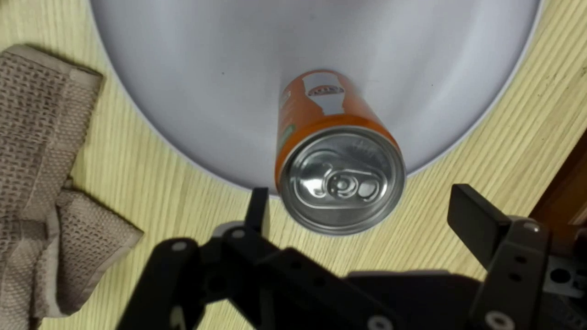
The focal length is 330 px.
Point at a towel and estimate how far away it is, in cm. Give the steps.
Pixel: (41, 132)
Edge pixels: (71, 62), (71, 314)
Span in the image = 314 − 62 = 252 px
True span ≈ 18.6 cm
Distance from the camera = focal length × true span / span in the image = 330 × 18.6 / 252 = 24.4 cm
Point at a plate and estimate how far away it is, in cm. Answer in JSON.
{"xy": [206, 101], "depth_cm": 22.9}
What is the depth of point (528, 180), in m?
0.271
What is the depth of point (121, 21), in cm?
20.2
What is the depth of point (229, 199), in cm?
26.6
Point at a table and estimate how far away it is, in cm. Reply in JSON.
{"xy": [151, 197], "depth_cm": 26.3}
